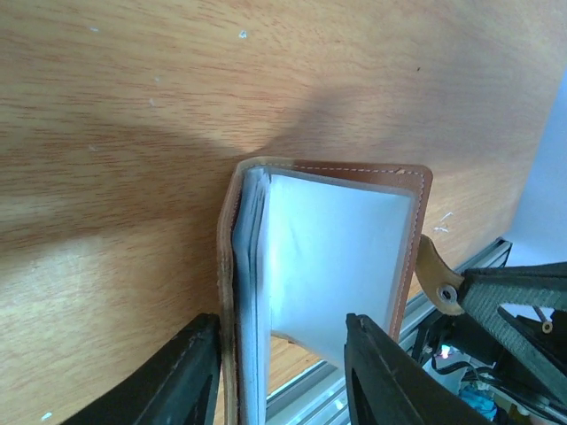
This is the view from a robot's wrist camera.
**Question:** left or right of the jaws: the card holder near [333, 226]
**Answer:** right

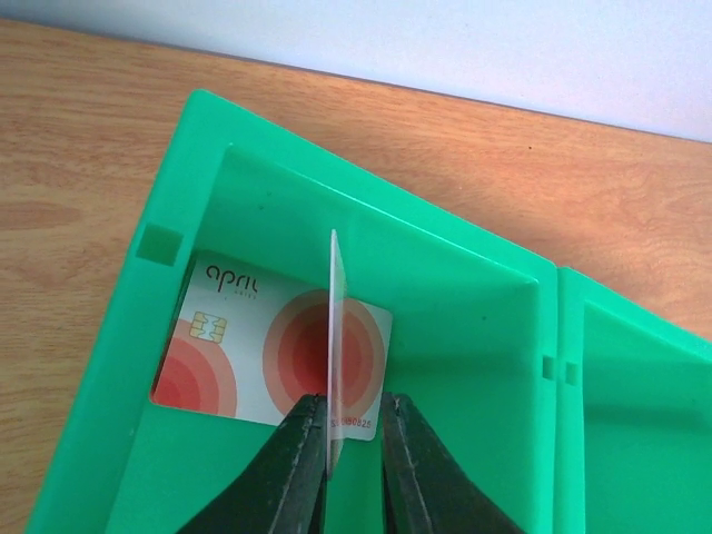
**Question:** left or right of the jaws: the green plastic bin near [246, 191]
**Answer:** left

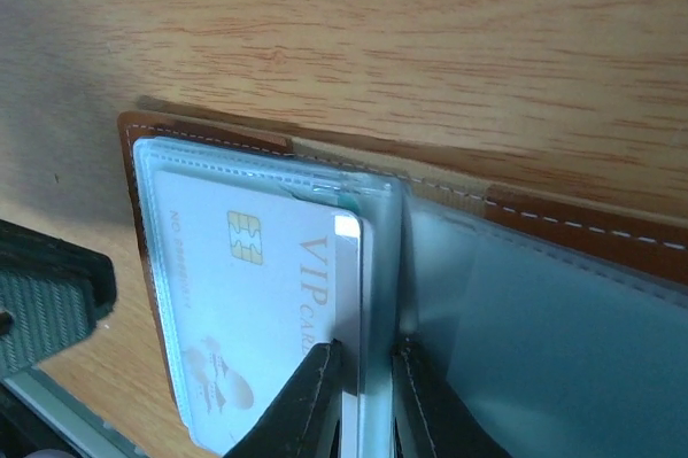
**Question:** left or right of the jaws: the pale VIP credit card near [256, 270]
**Answer:** left

